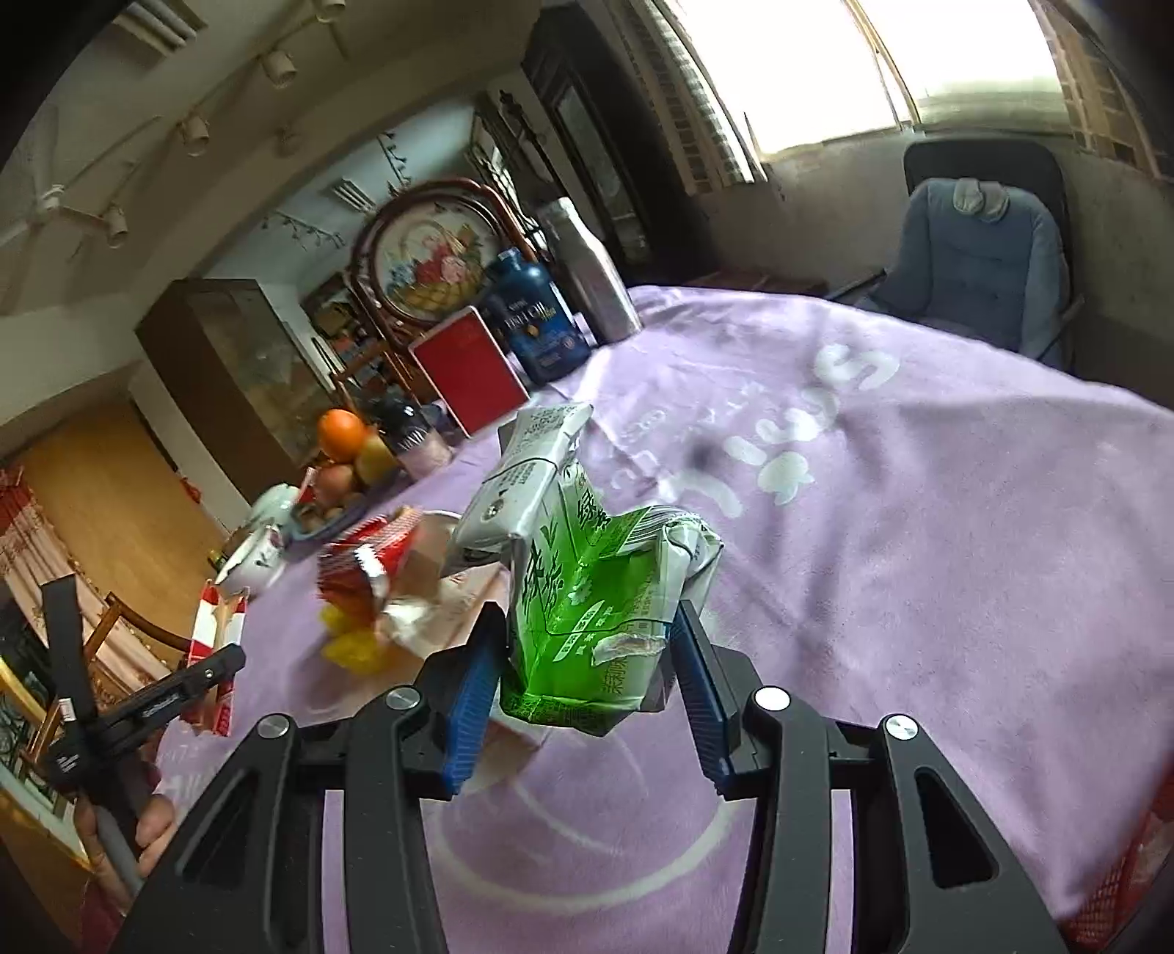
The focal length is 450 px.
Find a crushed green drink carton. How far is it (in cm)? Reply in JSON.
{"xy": [601, 584], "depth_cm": 11.9}
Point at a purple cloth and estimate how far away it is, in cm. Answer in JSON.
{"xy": [943, 521], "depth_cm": 15.2}
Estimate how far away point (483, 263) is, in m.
0.604
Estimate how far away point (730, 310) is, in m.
0.458
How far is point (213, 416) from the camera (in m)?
1.809
